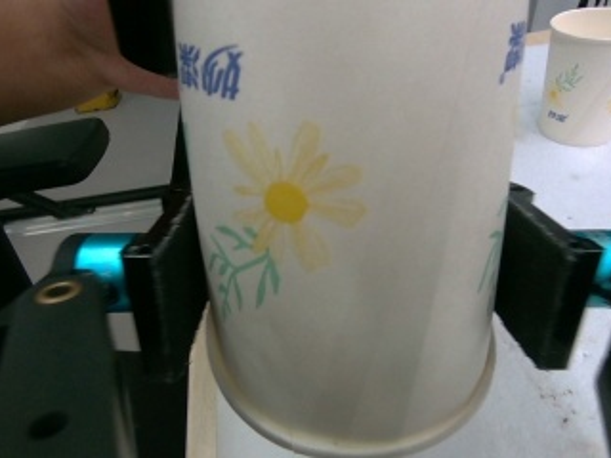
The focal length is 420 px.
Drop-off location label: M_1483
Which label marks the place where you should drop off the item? The drop-off location label is M_1483.
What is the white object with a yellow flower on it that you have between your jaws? A paper cup
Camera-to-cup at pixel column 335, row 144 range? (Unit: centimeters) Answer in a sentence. The depth is 6.4 centimetres.
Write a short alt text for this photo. A gripper holds an upside-down white paper cup with a yellow flower design, with a similar cup in the background.
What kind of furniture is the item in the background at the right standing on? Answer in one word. Table
